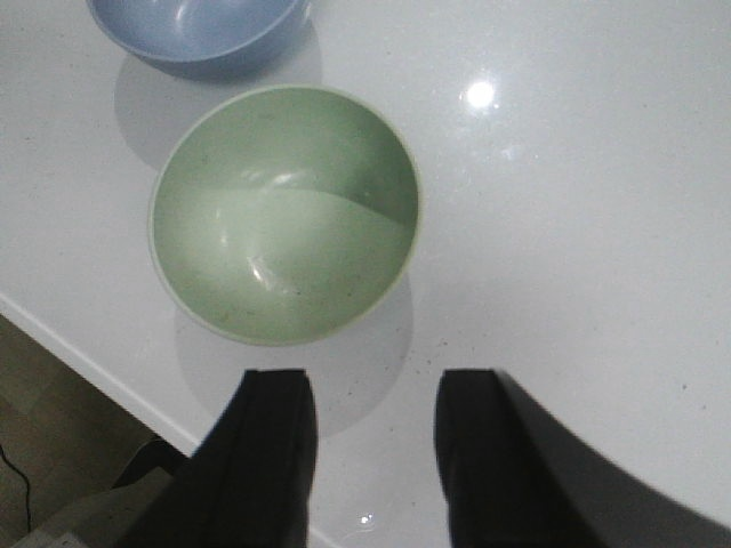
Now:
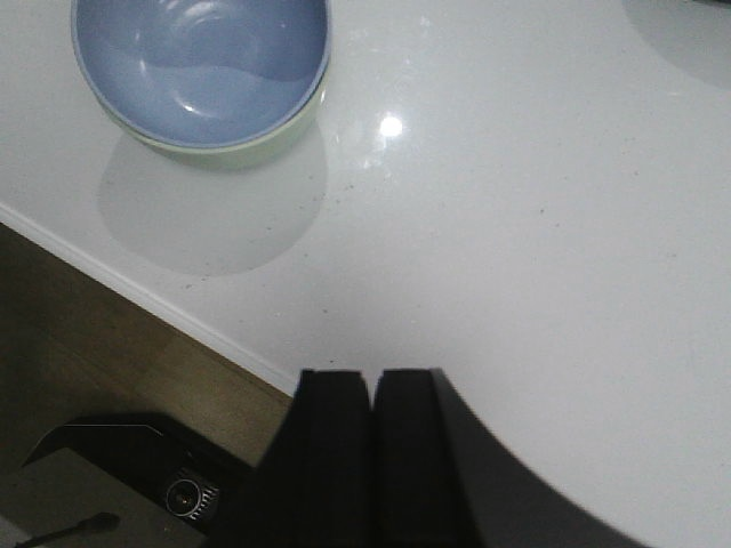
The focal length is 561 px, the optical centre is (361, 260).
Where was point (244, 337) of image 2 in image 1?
[321, 522]
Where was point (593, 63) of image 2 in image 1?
out of view
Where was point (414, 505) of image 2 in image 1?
on the gripper
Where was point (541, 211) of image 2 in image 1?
[675, 382]
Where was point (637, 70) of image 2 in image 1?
out of view
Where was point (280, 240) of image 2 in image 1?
[361, 404]
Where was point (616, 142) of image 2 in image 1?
out of view
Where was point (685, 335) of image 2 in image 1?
out of view
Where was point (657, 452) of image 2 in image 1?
out of view
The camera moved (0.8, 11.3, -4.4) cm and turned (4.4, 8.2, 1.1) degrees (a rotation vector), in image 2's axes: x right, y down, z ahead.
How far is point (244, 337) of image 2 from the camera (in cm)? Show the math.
Same point in image 1: (321, 522)
Lens distortion: small
Corrected for the turn = (321, 522) rotated by (-4.4, -8.2, -1.1) degrees = (241, 584)
Disparity in y = 584 - 337 = 247 px
Pixels from centre = 584 - 260 = 324 px
Depth = (focal length · move down - pixels from centre · move ahead) / disparity = (561 · 11.3 - 324 · (-4.4)) / 247 = (6339.3 - (-1425.6)) / 247 = 7764.9 / 247 = 31.4 cm
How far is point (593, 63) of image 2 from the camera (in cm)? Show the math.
Same point in image 1: out of view, so can't triangulate
Estimated depth ≈ 38.8 cm
